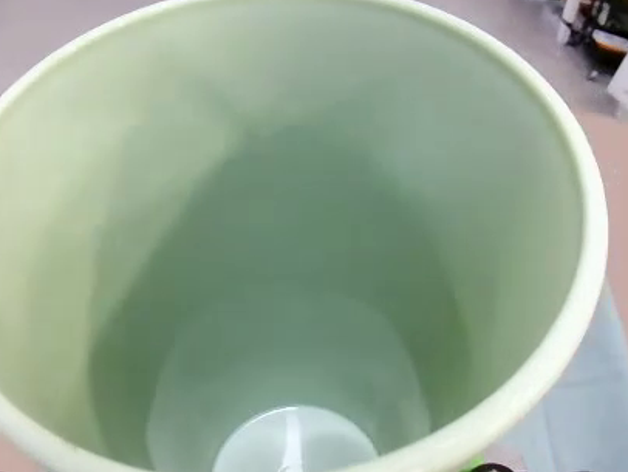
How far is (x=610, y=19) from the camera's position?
7.377ft

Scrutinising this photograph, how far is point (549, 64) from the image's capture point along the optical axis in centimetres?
227.0

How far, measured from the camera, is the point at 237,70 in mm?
114

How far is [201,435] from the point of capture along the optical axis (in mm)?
158

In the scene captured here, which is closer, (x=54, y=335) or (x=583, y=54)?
(x=54, y=335)

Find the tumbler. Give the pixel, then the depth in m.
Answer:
(274, 257), 0.143 m

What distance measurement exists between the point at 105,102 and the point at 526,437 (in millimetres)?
287

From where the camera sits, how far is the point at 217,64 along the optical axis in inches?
4.44

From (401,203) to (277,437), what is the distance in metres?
0.091

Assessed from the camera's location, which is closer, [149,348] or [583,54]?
[149,348]

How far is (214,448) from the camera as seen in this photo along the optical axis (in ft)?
0.538

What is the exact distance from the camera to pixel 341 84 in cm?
11.4

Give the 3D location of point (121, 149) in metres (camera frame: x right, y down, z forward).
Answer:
(-0.040, -0.018, 0.112)

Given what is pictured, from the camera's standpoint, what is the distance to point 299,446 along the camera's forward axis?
0.168 meters

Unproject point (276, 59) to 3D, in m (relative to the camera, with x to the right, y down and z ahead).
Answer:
(-0.008, -0.037, 0.114)

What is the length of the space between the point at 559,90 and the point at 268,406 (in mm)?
2306

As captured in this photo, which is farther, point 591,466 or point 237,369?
point 591,466

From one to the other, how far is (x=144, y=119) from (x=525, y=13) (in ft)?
9.706
